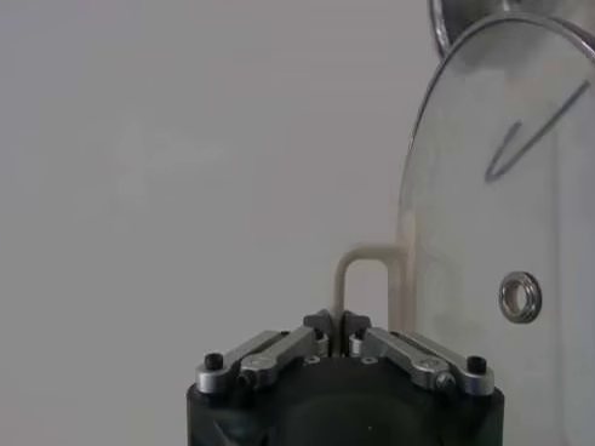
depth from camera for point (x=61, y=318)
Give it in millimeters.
524 mm.
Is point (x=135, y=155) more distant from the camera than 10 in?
Yes.
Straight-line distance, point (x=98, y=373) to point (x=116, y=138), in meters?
0.306 m.
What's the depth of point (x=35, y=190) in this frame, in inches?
21.3 in.
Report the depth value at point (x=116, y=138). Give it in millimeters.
537 mm.
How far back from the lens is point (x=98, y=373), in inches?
20.3 in.
